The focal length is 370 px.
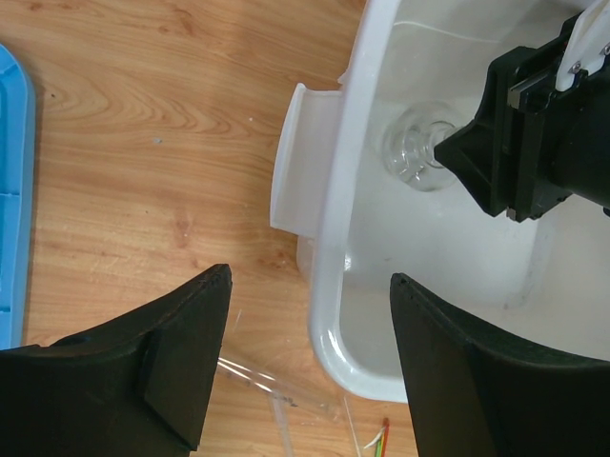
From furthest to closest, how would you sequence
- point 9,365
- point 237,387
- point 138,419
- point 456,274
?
1. point 456,274
2. point 237,387
3. point 138,419
4. point 9,365

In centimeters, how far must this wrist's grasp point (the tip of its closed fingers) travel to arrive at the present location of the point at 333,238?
3.4

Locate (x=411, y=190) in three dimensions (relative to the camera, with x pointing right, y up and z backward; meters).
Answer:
(0.101, 0.041, -0.376)

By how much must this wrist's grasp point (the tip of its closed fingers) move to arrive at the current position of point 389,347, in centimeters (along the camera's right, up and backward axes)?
(4.8, -5.1, -7.6)

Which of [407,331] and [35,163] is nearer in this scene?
[407,331]

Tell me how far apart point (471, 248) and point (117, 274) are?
1.142ft

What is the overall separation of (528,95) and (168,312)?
7.02 inches

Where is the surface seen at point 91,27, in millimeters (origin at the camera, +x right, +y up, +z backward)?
(-181, 169, -304)

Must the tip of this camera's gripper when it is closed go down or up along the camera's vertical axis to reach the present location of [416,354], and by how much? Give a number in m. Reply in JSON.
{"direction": "down", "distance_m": 0.019}

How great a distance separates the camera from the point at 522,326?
414 mm

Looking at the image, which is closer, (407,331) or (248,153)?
(407,331)

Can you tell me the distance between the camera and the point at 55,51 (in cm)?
29.9

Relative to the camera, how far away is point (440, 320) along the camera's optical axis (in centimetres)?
9.4

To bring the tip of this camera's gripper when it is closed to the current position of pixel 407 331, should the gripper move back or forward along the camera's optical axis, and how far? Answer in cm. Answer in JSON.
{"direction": "back", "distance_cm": 2.8}

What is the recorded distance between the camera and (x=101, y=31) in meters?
0.30

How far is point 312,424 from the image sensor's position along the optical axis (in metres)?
0.37

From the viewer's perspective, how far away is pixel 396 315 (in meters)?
0.14

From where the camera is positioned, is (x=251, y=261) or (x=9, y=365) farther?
(x=251, y=261)

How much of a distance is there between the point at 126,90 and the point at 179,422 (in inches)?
11.88

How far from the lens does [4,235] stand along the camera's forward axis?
295 millimetres

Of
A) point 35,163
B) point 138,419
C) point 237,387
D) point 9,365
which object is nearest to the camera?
point 9,365

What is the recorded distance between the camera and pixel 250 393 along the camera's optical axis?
1.165 feet

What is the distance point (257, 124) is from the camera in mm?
339

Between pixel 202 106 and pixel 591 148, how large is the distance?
0.933ft

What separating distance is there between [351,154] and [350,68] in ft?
0.14

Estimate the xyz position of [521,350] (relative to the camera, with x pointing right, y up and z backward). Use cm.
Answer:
(4.2, -2.4, -7.4)

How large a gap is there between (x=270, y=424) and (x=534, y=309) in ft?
1.02
